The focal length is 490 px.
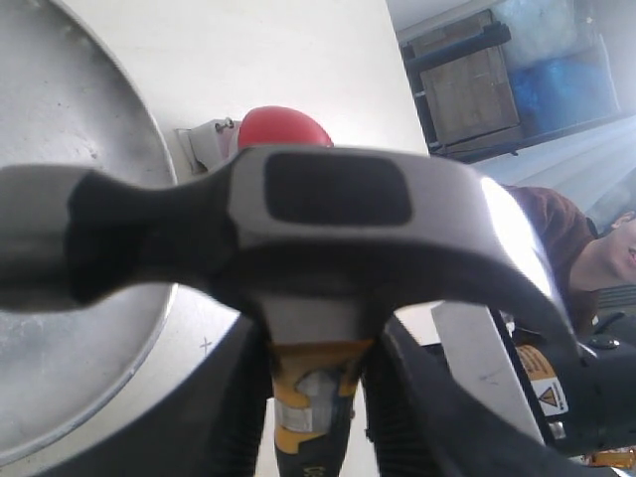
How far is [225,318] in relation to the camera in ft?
1.02

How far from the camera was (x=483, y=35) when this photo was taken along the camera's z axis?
6.989 feet

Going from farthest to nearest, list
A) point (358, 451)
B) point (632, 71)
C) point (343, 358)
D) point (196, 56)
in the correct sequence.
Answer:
point (632, 71)
point (358, 451)
point (196, 56)
point (343, 358)

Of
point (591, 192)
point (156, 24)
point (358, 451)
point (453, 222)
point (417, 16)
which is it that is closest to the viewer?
point (453, 222)

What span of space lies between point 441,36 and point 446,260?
231.2 cm

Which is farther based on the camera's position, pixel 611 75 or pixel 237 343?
pixel 611 75

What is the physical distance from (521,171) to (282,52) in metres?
1.92

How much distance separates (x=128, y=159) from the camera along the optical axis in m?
0.26

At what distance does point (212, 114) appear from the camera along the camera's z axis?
1.152 ft

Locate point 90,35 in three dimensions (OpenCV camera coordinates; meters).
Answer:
(-0.112, -0.090, 0.246)

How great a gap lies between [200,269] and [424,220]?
29 mm

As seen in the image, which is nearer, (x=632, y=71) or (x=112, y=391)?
(x=112, y=391)

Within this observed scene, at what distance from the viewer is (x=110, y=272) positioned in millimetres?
64

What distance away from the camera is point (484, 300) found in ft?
0.22

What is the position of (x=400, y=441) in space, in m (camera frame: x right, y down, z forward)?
(0.014, 0.038, 0.083)

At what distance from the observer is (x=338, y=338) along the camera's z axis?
0.267ft

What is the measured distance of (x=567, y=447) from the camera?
0.702ft

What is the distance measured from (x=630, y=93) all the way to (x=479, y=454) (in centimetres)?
375.0

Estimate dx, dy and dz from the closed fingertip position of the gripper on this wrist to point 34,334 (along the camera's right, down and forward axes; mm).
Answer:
(-117, 16, 82)

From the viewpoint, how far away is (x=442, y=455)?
0.06 meters

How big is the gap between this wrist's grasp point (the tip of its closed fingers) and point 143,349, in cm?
14.0

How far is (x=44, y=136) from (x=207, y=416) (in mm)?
201

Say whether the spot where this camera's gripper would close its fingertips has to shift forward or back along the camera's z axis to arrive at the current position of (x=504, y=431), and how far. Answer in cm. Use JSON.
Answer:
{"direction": "back", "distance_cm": 4.9}

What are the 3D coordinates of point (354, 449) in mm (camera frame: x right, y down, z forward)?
(32, 197, 416)

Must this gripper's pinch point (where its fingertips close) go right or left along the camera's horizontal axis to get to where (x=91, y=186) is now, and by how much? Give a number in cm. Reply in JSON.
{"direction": "left", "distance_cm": 3.1}

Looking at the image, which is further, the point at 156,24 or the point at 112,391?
the point at 156,24
